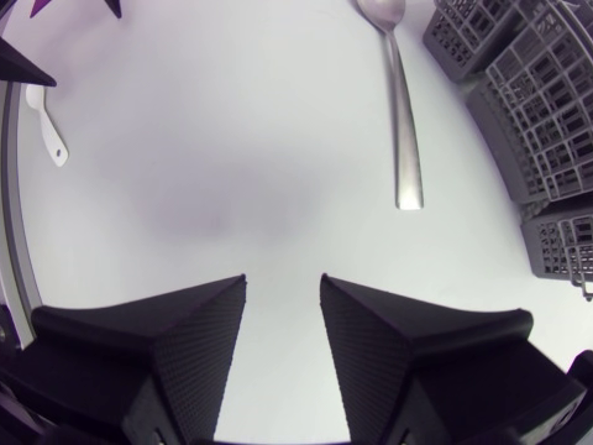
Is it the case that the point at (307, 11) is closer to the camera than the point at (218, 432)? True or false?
False.
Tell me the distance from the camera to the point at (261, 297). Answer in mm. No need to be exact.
155
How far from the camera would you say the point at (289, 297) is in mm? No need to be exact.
155
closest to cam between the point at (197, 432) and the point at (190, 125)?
point at (197, 432)
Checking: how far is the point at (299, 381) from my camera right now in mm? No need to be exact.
150
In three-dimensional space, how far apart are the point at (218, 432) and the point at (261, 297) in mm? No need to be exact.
106
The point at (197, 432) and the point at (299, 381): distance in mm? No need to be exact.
86
